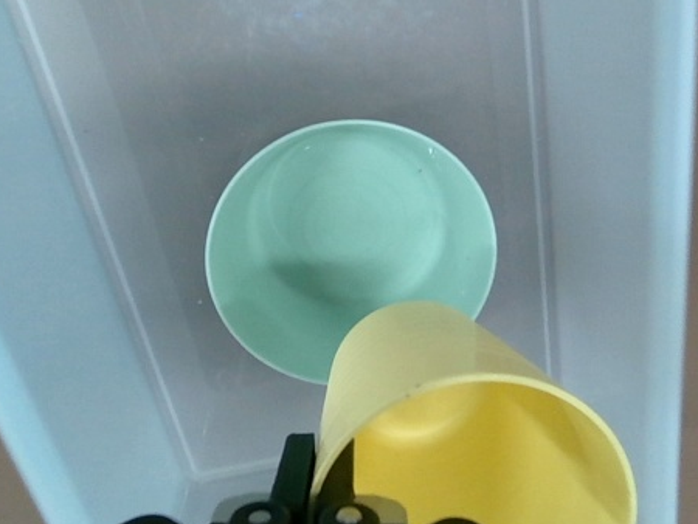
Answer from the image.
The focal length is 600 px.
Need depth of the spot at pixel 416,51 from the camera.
around 258 mm
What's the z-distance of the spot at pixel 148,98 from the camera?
around 257 mm
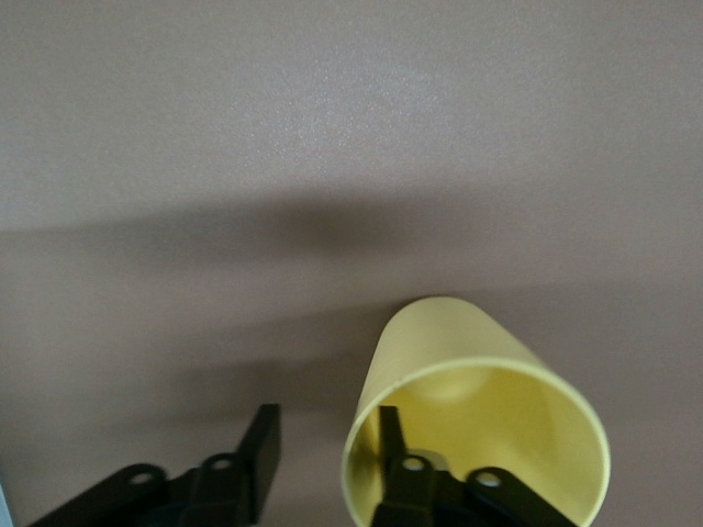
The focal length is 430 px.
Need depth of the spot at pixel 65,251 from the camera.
around 182 mm
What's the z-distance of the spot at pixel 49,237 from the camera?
around 180 mm
